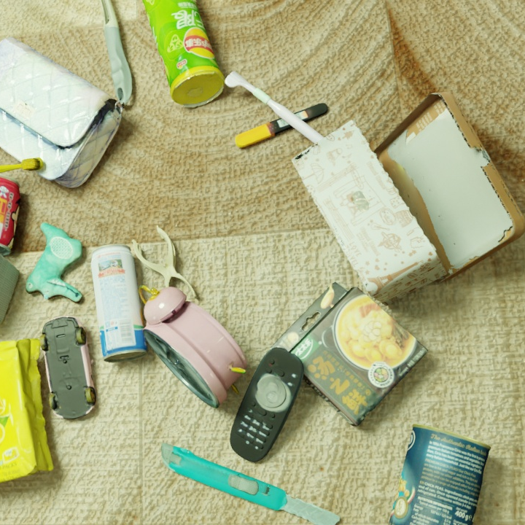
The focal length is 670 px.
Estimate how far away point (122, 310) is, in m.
0.772
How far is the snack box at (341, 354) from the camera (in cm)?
73.9
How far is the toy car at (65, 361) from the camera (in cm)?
79.8
